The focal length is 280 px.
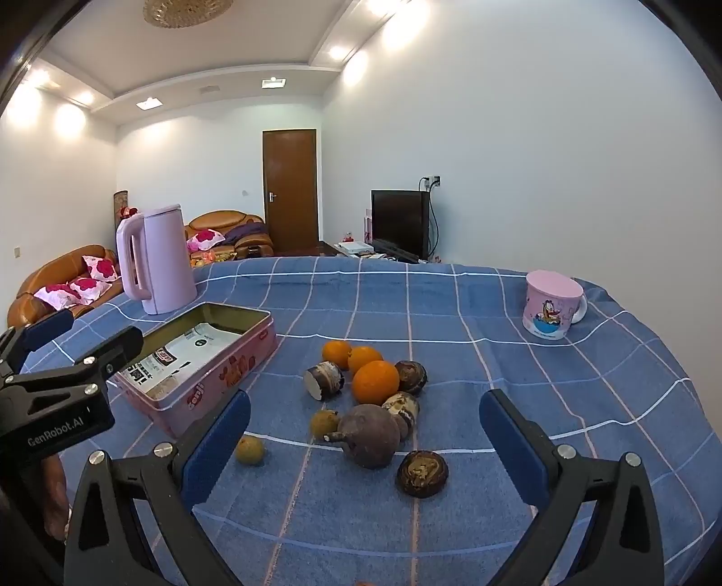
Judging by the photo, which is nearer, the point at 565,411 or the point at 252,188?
the point at 565,411

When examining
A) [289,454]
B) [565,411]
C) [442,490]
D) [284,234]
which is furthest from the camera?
[284,234]

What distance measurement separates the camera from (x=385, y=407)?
226 millimetres

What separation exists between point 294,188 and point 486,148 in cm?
359.4

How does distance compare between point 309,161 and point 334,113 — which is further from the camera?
point 309,161

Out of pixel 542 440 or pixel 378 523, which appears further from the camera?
pixel 378 523

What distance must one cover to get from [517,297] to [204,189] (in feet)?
14.712

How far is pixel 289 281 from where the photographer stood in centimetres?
52.5

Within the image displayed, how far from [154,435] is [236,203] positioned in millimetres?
4385

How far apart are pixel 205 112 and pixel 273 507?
195.43 inches

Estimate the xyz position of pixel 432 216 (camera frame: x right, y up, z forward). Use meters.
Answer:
(0.457, 0.630, 1.747)

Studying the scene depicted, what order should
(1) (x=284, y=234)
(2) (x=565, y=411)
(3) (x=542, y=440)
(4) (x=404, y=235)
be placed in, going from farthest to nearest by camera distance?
1. (1) (x=284, y=234)
2. (4) (x=404, y=235)
3. (2) (x=565, y=411)
4. (3) (x=542, y=440)

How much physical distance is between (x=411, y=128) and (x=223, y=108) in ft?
11.262

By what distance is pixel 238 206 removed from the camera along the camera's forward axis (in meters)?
3.819

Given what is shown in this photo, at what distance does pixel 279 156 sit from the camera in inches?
149.58

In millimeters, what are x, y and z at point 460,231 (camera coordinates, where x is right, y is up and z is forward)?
(580, 477, 1556)

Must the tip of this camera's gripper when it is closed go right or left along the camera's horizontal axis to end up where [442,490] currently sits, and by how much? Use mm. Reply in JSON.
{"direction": "right", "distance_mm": 58}

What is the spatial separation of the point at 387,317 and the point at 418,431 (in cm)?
24.0

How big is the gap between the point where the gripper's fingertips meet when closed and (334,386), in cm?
14.9

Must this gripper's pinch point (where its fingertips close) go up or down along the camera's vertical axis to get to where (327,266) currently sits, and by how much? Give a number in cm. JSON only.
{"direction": "up", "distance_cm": 12.1}

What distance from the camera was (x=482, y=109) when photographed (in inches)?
43.83

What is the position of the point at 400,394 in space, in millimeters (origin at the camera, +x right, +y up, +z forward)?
(32, -75, 238)

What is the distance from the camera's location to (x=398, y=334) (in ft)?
1.294

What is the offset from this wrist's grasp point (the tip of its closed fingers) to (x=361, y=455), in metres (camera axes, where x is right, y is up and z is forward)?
(-0.003, -0.069, 0.053)

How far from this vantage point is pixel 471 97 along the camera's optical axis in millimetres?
1143

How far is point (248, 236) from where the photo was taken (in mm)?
3335

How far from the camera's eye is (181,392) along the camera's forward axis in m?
0.209
